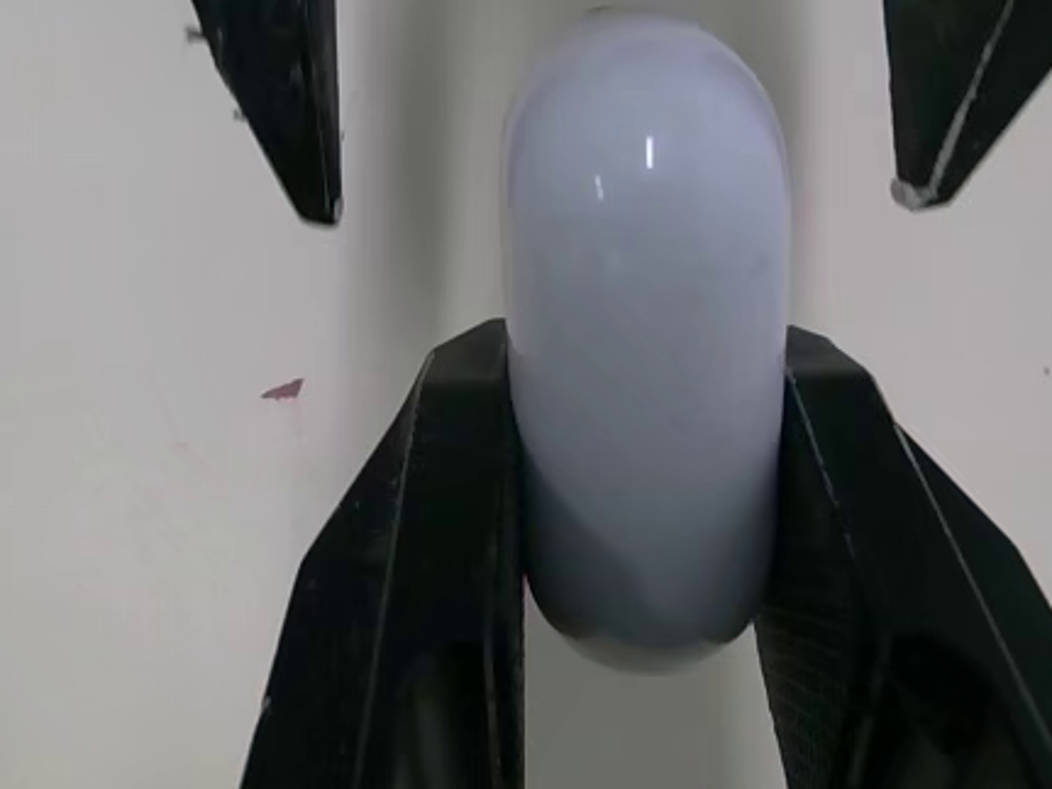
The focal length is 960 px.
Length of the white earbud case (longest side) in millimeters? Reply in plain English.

50mm end to end.

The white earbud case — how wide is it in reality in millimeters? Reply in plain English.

roughly 20mm

